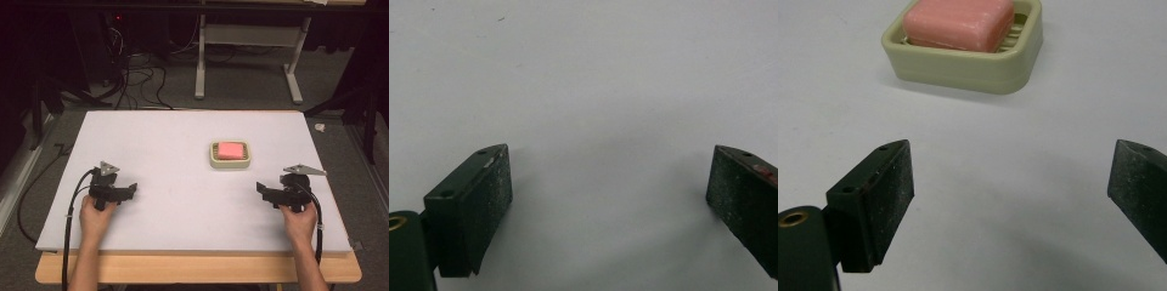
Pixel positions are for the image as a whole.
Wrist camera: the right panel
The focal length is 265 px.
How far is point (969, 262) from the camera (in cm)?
14.1
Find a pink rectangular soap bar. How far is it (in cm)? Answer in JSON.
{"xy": [959, 22], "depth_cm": 19.0}
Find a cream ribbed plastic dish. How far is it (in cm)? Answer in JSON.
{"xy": [975, 67], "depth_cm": 19.0}
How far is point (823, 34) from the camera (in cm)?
29.8
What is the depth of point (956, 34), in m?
0.19
